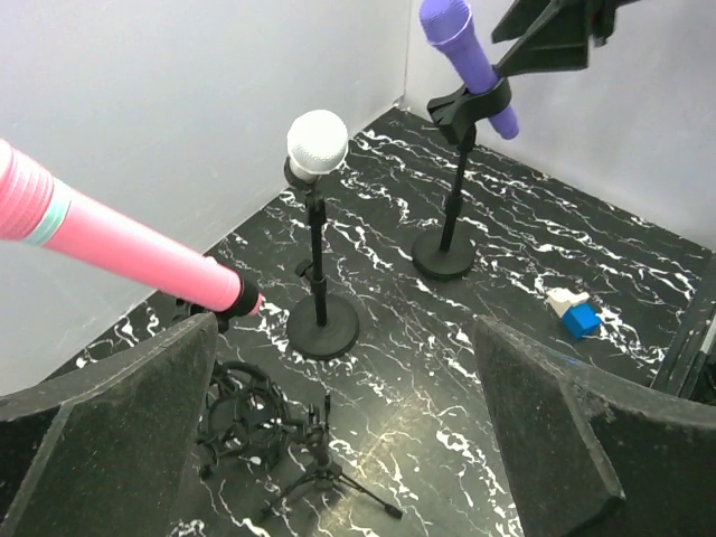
If this picture were rotated 180 degrees, would the purple microphone at (445, 19) end up to the left or right of the white microphone at (317, 139)?
(A) right
(B) left
B
The arm nudges the purple microphone at (445, 19) directly toward the white microphone at (317, 139). In which image direction does the purple microphone at (445, 19) move, right or left?
(A) left
(B) right
A
